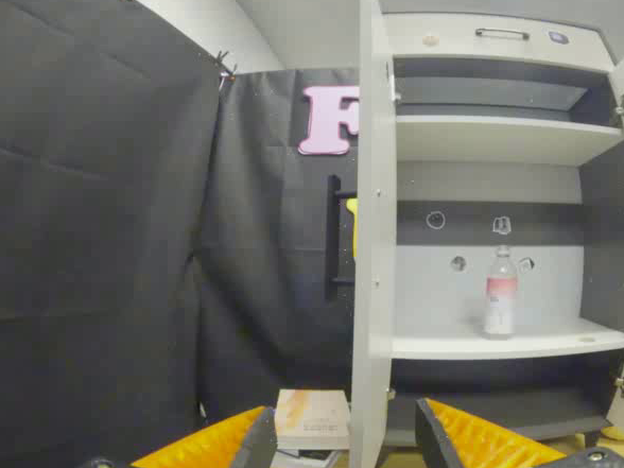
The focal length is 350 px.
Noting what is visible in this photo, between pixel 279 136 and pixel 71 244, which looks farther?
pixel 279 136

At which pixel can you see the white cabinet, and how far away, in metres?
(507, 343), 0.573 metres

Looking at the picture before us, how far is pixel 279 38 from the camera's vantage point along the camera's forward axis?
306.1cm

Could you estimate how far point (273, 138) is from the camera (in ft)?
4.827

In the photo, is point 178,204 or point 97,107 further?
point 178,204

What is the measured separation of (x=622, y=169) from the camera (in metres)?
0.511

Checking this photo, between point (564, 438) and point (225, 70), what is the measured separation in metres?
1.860

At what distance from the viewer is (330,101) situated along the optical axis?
137.3 centimetres

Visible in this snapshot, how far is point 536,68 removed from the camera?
525mm

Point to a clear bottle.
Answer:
(500, 292)

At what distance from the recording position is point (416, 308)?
34.38 inches

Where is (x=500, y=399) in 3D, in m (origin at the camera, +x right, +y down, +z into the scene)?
(0.472, 0.483, 0.672)

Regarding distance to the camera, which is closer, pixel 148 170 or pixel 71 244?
pixel 71 244

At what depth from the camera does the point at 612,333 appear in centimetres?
49.4

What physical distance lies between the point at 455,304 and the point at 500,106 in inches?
25.42

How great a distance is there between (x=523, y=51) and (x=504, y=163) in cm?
40.0

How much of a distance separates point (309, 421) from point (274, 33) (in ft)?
12.155

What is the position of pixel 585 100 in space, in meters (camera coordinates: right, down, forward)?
(0.705, -0.405, 0.607)

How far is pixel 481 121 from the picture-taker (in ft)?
1.892
